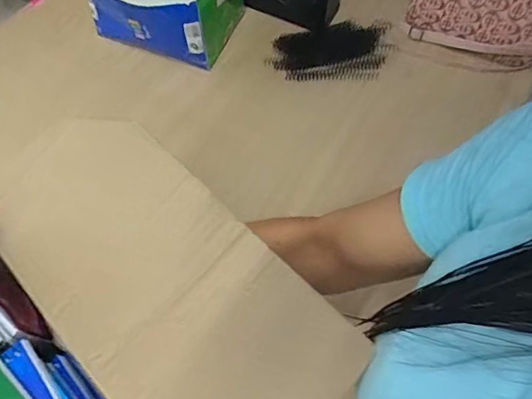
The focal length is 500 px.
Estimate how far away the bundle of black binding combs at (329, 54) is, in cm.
85.3
